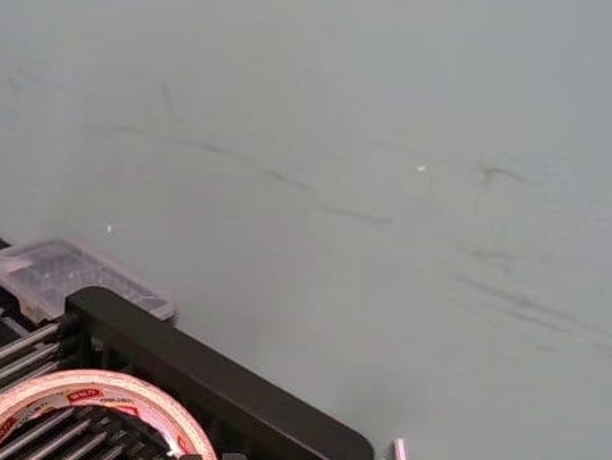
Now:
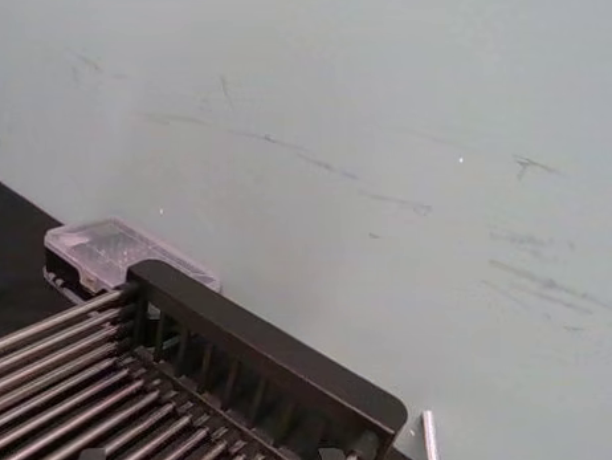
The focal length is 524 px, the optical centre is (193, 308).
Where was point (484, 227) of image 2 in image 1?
[449, 241]
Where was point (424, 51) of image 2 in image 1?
[375, 49]
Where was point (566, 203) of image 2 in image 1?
[536, 214]
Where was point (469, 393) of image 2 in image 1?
[442, 419]
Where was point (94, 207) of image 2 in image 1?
[40, 226]
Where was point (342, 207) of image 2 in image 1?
[297, 222]
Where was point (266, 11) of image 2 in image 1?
[205, 10]
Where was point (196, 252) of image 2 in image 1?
[148, 272]
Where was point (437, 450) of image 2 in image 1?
out of view
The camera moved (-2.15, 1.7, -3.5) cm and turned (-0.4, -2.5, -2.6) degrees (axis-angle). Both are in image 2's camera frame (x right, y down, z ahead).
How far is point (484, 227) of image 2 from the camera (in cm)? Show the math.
Same point in image 1: (449, 241)
Lens distortion: small
With the camera's turn undone = (449, 241) rotated by (0.4, 2.5, 2.6) degrees = (481, 248)
Disparity in y = 248 - 227 = 21 px
Pixels from centre = 248 - 308 = -60 px
Depth = (focal length * move down - pixels from centre * move ahead) / disparity = (524 * 1.7 - (-60) * (-3.5)) / 21 = (890.8 - 210) / 21 = 680.8 / 21 = 32.4 cm
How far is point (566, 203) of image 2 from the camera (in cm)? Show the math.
Same point in image 1: (536, 214)
Lens distortion: small
With the camera's turn undone = (536, 214) rotated by (0.4, 2.5, 2.6) degrees = (574, 224)
Disparity in y = 224 - 203 = 21 px
Pixels from centre = 224 - 308 = -84 px
Depth = (focal length * move down - pixels from centre * move ahead) / disparity = (524 * 1.7 - (-84) * (-3.5)) / 21 = (890.8 - 294) / 21 = 596.8 / 21 = 28.4 cm
